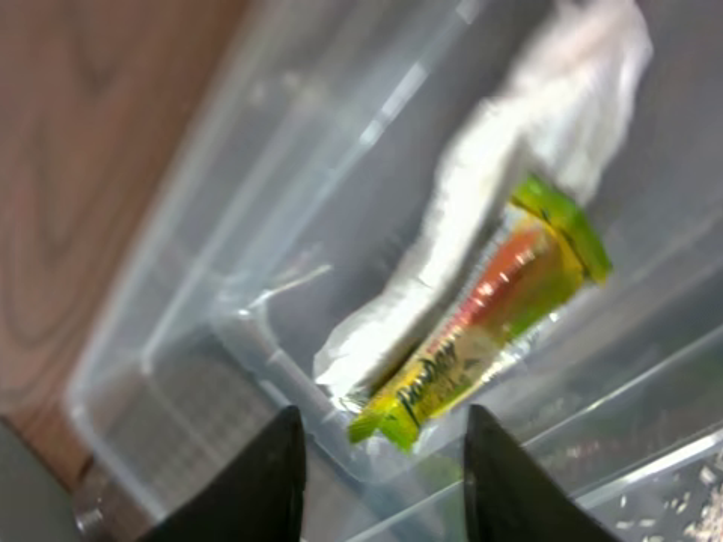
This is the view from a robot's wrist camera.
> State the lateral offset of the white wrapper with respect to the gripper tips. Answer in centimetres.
Right 5.7 centimeters
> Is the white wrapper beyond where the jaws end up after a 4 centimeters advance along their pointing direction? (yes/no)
Yes
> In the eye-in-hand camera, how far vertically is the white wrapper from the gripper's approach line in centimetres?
Up 4.6 centimeters
